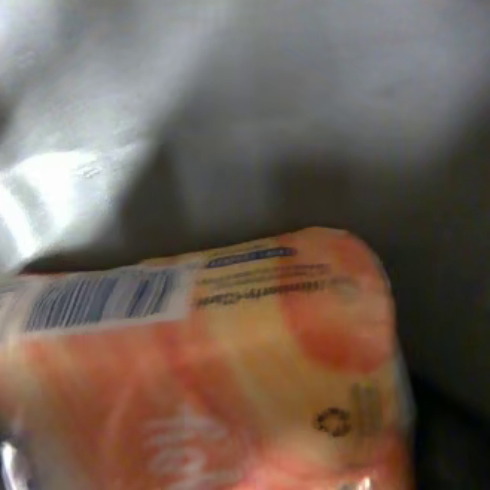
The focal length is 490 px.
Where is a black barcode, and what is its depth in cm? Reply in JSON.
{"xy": [87, 298], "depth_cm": 7.8}
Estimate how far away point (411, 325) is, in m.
0.085
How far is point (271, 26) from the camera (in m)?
0.069
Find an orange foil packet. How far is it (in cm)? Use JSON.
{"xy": [192, 371], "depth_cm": 6.6}
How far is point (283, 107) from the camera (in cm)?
7.4
